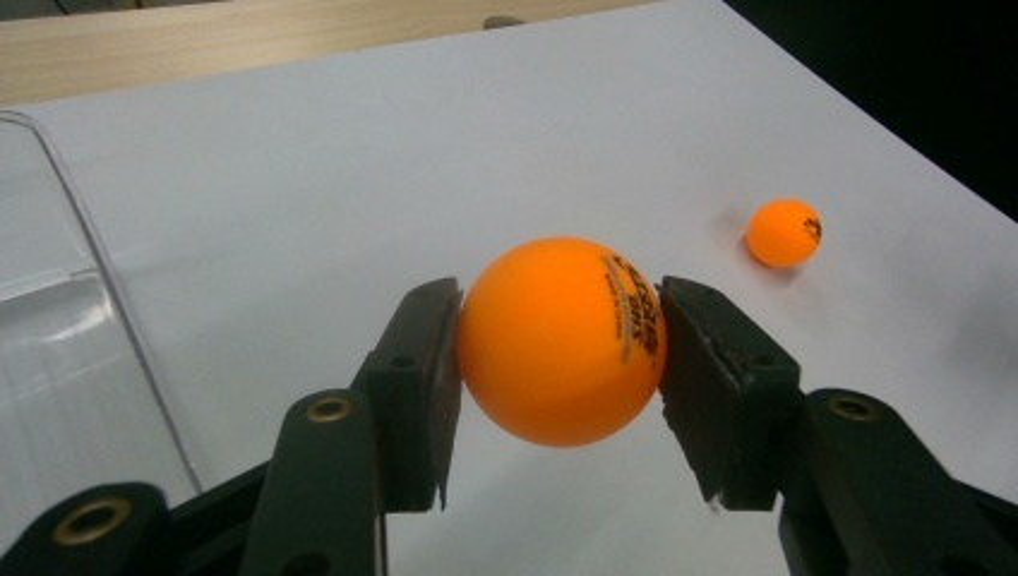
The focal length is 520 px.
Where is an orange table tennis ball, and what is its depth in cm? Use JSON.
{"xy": [560, 330], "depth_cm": 7.4}
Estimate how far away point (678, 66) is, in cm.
43.1
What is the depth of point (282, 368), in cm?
20.9
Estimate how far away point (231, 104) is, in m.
0.278
